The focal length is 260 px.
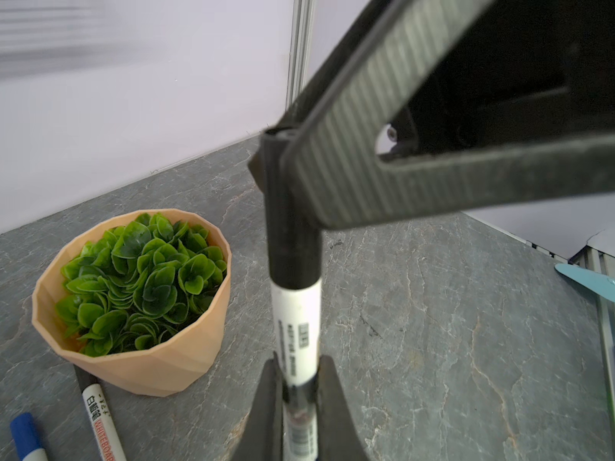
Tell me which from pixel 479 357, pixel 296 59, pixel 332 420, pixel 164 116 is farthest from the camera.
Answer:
pixel 296 59

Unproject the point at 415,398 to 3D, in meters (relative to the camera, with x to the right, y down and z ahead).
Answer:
(0.114, 0.167, 0.286)

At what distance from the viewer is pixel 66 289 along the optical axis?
196 millimetres

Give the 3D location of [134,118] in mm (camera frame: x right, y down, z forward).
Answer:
(-304, -183, 434)

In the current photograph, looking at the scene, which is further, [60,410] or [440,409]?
[440,409]

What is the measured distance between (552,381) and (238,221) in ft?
1.49

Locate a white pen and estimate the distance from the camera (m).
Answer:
(296, 315), 0.067 m

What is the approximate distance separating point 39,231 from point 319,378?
1.568 ft

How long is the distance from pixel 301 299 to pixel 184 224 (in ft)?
0.69

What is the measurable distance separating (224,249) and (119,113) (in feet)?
1.18

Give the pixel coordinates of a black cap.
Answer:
(290,223)

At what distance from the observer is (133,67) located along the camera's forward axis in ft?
1.32

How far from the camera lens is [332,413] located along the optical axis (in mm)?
65

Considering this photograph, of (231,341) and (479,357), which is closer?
(231,341)

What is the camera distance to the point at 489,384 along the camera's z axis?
310mm

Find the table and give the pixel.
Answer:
(458, 319)

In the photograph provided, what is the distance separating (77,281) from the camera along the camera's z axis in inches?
7.43

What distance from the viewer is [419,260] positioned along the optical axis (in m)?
0.43

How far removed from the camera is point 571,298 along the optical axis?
1.398 ft

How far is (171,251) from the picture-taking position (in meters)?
0.21
